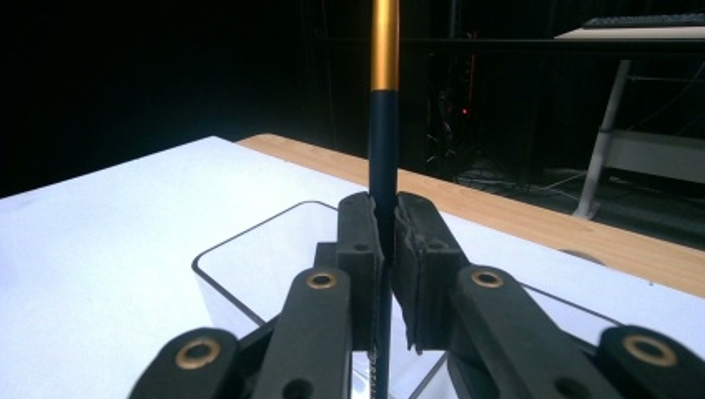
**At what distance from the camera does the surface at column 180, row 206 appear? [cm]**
39.2cm

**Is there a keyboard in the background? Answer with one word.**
Yes

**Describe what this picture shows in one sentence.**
A black robotic gripper holds a thin dark and gold stick upright above a white-covered table with a dark-rimmed clear container on it.

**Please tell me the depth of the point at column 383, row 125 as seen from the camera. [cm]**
8.4cm

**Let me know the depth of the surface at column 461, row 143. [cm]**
193.4cm

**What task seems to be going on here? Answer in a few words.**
Moving a thin stick-like object with a gripper

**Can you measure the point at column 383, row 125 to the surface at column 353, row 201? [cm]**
2.0cm

